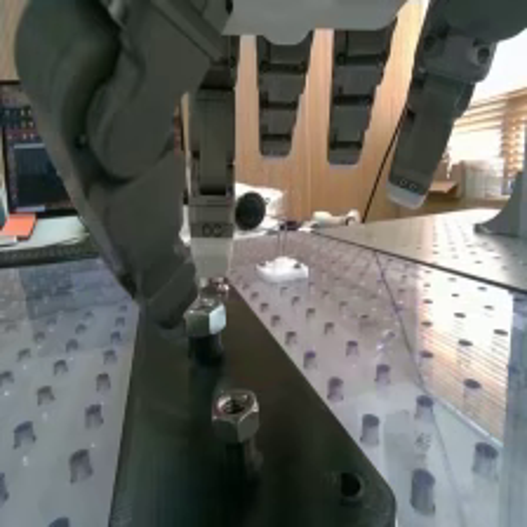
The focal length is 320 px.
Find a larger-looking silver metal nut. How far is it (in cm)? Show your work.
Position in the image: (236, 412)
Edges: (212, 417), (257, 417)
Size in pixels = 257 − 212 = 45 px
Actual size ≈ 1.2 cm
Depth = focal length × actual size / size in pixels = 320 × 1.2 / 45 = 8.5 cm
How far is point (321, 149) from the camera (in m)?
2.962
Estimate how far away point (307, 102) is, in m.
2.871
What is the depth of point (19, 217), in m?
0.967
